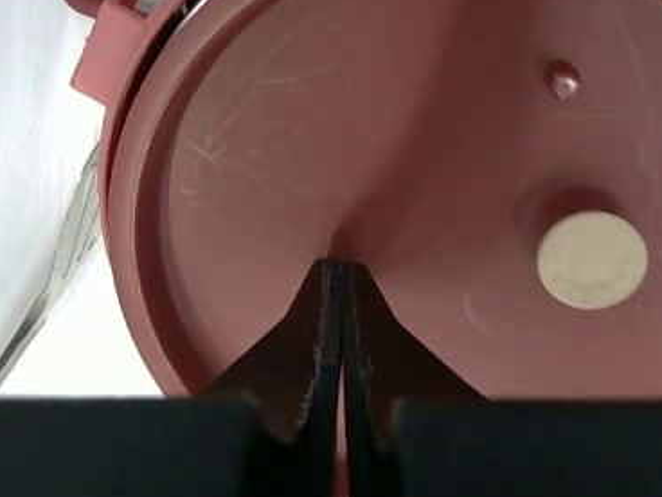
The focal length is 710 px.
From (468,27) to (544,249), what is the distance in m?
0.047

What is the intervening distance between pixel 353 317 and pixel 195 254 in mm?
58

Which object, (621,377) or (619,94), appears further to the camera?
(621,377)

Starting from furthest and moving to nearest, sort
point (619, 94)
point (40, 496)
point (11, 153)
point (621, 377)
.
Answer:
point (11, 153)
point (621, 377)
point (619, 94)
point (40, 496)

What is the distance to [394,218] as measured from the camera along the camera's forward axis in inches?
5.70

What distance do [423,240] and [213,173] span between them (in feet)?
0.151

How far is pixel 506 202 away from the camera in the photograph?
0.140 meters

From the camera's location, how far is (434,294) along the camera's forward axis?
151mm

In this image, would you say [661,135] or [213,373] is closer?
[661,135]

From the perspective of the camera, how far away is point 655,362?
6.04 inches

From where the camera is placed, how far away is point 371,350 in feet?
0.318

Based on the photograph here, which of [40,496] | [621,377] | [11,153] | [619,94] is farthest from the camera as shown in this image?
[11,153]

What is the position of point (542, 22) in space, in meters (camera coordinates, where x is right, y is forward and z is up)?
(0.038, 0.123, 0.041)

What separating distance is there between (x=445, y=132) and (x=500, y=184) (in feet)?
0.051

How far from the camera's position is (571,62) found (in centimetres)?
12.6

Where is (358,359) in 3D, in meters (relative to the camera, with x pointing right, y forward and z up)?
(0.004, 0.094, -0.014)

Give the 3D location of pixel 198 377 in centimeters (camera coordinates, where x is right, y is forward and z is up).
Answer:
(-3.1, 16.9, -3.0)

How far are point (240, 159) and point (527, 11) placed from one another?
0.063 meters

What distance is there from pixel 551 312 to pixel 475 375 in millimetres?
23

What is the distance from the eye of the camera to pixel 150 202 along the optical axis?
0.491 ft

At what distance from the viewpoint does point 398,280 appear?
0.493ft

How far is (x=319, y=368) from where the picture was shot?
3.58 inches

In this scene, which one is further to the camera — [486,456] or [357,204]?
[357,204]
